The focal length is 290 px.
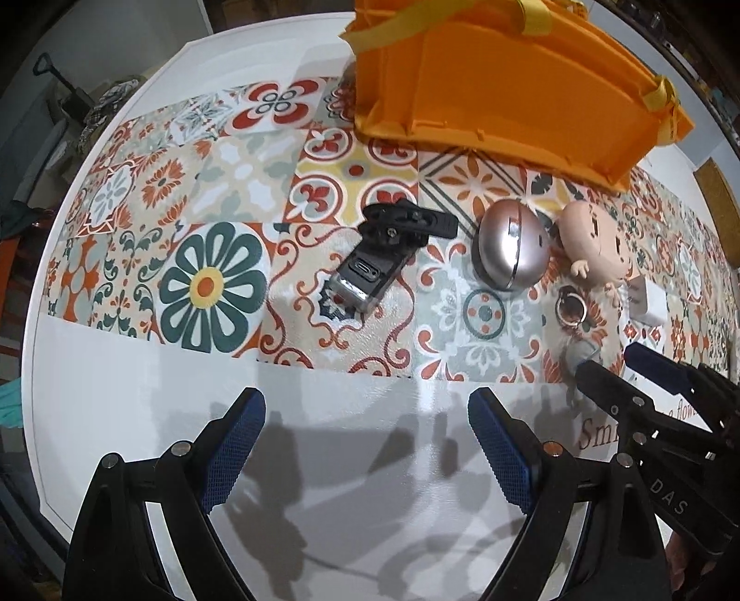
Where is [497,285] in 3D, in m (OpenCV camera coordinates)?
(0.087, -0.020, 0.174)

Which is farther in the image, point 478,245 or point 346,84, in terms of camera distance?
point 346,84

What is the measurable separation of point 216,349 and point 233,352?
13 millimetres

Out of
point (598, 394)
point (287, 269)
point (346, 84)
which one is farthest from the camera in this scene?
point (346, 84)

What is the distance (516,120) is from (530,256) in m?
0.12

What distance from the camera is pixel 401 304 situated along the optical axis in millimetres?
170

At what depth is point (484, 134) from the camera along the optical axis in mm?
185

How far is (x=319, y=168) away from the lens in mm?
192

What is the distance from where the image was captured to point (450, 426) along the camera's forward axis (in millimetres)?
154

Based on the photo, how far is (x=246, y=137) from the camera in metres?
0.20

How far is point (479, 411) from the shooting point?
0.332ft

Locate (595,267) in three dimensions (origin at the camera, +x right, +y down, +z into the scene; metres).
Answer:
(0.157, -0.032, 0.146)

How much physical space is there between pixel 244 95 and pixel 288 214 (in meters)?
0.19

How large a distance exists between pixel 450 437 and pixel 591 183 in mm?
280

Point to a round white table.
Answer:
(115,393)

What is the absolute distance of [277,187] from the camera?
189 mm

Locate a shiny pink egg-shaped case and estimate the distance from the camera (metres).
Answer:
[511,245], 0.149 metres

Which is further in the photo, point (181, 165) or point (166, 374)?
point (181, 165)

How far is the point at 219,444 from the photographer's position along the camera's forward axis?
75 mm
